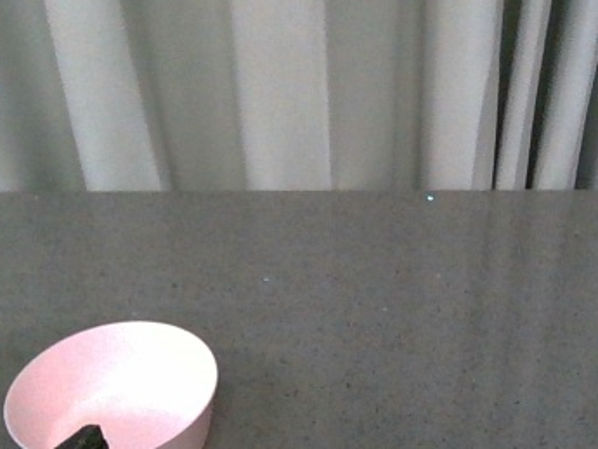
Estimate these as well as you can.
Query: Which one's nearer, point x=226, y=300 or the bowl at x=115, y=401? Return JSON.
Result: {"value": "bowl at x=115, y=401"}
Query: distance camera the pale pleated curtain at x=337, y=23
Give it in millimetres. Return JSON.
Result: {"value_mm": 646}
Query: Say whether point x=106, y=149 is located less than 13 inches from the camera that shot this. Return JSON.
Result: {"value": false}
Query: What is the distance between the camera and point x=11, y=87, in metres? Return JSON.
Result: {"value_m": 0.726}
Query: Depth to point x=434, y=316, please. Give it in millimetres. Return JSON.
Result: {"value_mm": 519}
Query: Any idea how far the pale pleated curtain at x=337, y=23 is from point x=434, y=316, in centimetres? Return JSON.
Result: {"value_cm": 29.0}
